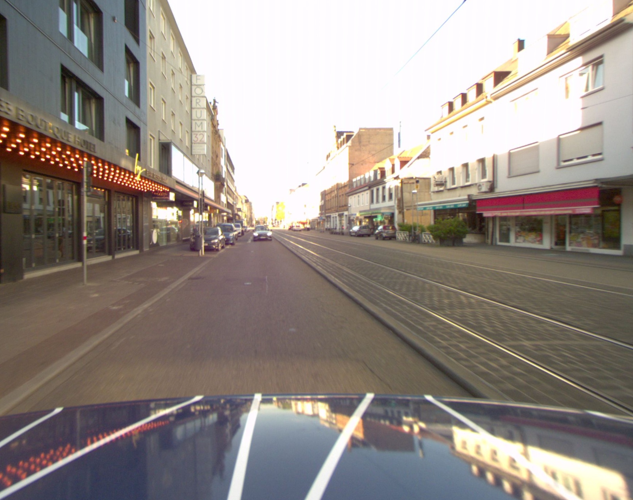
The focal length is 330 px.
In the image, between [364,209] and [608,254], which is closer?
[608,254]

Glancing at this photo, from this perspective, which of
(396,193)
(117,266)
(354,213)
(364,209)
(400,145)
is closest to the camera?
(117,266)

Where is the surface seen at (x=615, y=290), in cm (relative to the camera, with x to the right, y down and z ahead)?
(746, 97, 1013)

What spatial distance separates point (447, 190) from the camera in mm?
31629

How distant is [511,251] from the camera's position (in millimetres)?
22593

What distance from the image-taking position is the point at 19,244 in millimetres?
7527

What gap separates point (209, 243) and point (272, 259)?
5.00 m

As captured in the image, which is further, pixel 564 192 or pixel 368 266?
pixel 564 192

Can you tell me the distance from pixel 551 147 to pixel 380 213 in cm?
2261

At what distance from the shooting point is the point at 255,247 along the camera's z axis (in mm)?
24085

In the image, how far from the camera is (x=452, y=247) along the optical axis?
2523 centimetres

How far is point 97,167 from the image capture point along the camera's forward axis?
895 cm

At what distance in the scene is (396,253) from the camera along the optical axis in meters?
19.2

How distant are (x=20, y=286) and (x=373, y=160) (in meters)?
61.5

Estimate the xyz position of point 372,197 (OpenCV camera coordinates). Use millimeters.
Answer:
(7678, -7840, 51126)

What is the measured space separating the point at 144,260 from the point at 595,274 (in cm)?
1718

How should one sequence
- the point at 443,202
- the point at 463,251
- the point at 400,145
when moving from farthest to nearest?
the point at 400,145 → the point at 443,202 → the point at 463,251

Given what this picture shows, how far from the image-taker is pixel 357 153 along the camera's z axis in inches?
2481

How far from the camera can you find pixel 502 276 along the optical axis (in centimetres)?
1124

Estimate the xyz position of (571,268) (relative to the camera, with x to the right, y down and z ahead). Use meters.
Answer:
(9.46, 0.65, 14.77)

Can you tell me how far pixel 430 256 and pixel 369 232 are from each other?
24.7m

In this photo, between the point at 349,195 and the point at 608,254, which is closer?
the point at 608,254

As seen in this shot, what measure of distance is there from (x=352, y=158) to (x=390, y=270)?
53956 millimetres
